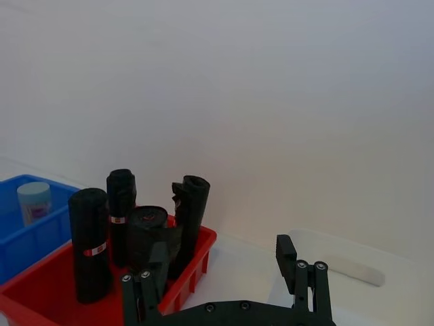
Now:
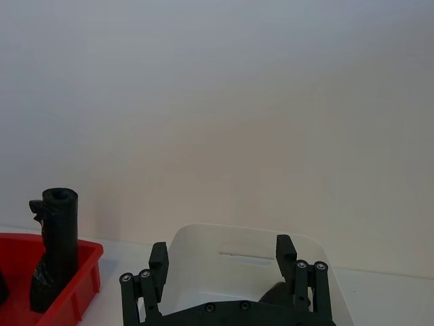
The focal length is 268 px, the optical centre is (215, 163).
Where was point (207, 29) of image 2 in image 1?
[349, 49]
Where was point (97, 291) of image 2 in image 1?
[205, 272]
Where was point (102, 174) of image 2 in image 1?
[218, 170]
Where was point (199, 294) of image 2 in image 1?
hidden
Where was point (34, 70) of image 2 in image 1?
[182, 74]
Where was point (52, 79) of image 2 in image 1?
[194, 83]
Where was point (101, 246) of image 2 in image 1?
[215, 234]
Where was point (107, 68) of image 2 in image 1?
[244, 78]
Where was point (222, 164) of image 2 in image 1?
[338, 178]
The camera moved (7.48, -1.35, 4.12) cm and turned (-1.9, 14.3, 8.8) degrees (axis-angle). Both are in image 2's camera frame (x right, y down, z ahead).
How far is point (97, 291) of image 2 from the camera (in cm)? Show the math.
Match in image 1: (205, 272)
Lens distortion: small
With the camera's turn undone = (205, 272) rotated by (1.9, -14.3, -8.8) degrees = (154, 271)
Parallax in x = 154 − 97 = 57 px
Pixels from centre = 154 − 215 = -61 px
Depth = (focal length × move right − pixels from centre × move ahead) / parallax = (268 × 7.48 − (-61) × 4.12) / 57 = (2004.64 − (-251.32)) / 57 = 2255.96 / 57 = 39.6 cm
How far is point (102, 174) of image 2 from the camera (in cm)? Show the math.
Match in image 1: (218, 170)
Lens distortion: small
With the camera's turn undone = (218, 170) rotated by (1.9, -14.3, -8.8) degrees = (151, 166)
Parallax in x = 151 − 102 = 49 px
Pixels from centre = 151 − 215 = -64 px
Depth = (focal length × move right − pixels from centre × move ahead) / parallax = (268 × 7.48 − (-64) × 4.12) / 49 = (2004.64 − (-263.68)) / 49 = 2268.32 / 49 = 46.3 cm
